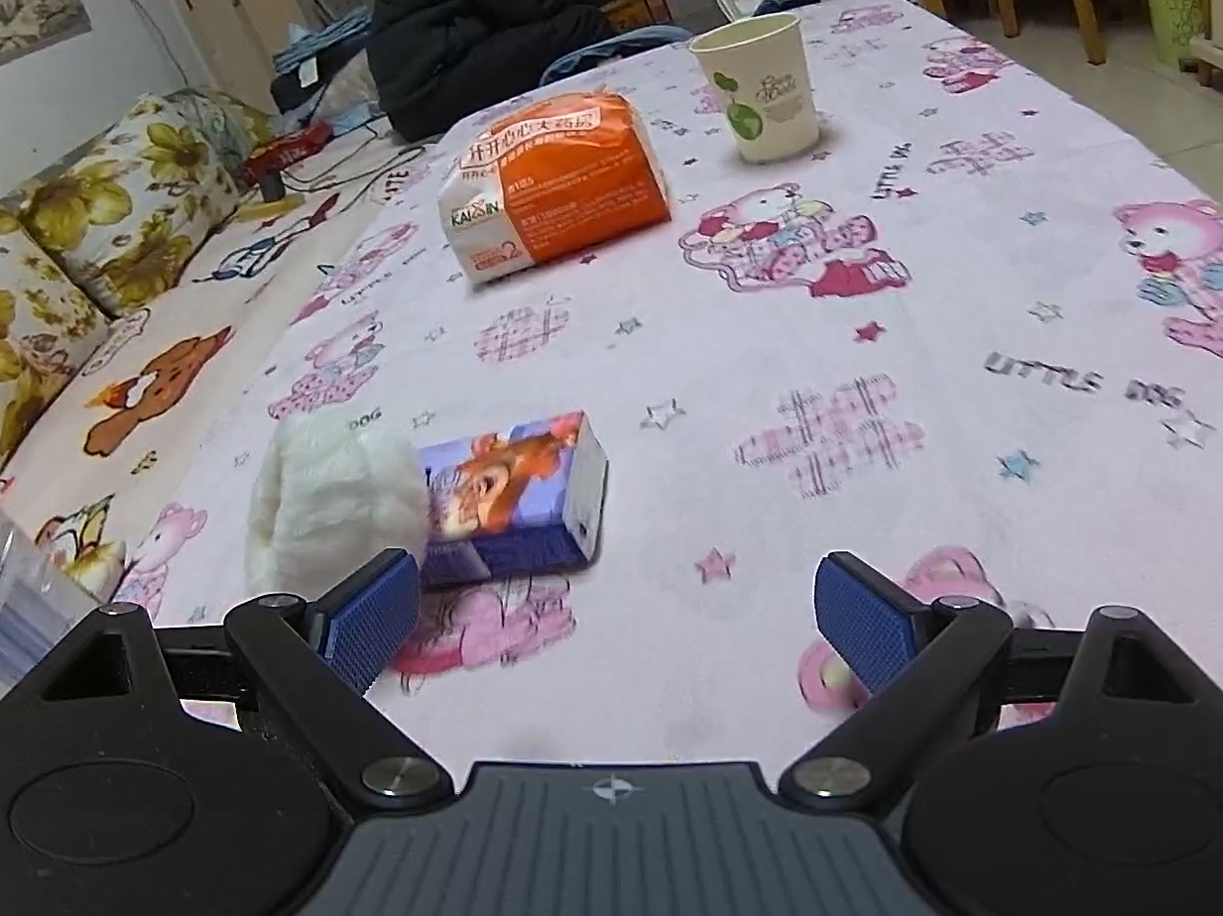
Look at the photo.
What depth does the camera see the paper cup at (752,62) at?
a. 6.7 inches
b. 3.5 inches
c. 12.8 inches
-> c
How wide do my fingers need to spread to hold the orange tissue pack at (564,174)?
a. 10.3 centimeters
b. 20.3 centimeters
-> a
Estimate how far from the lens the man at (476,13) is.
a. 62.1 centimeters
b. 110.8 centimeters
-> b
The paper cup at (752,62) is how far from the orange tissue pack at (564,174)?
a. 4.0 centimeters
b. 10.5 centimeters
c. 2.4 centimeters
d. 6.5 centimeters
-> b
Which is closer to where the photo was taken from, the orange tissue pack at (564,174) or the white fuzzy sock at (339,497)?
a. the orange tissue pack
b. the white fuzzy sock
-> b
